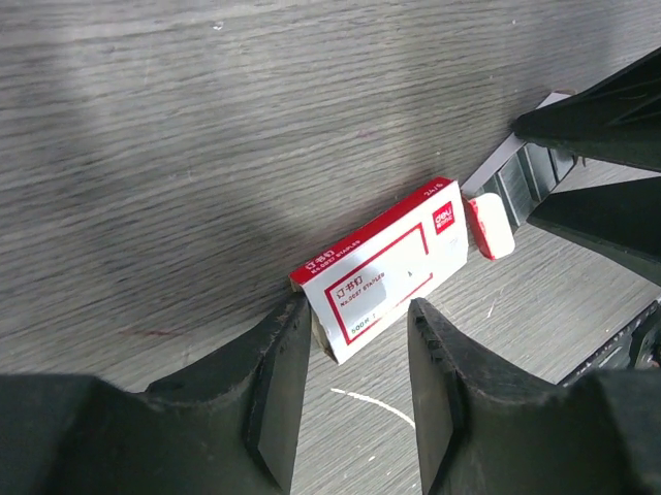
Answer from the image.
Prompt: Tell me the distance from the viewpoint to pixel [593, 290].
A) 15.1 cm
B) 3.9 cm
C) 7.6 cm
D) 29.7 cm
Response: D) 29.7 cm

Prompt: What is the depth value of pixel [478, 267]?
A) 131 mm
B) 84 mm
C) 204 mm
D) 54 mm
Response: C) 204 mm

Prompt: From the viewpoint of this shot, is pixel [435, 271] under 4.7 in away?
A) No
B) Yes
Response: A) No

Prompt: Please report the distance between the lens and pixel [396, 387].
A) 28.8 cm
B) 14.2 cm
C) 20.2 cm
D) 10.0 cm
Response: C) 20.2 cm

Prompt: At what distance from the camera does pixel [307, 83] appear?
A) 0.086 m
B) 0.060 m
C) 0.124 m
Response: C) 0.124 m

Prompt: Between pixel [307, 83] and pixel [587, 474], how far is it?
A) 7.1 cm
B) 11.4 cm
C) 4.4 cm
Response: B) 11.4 cm

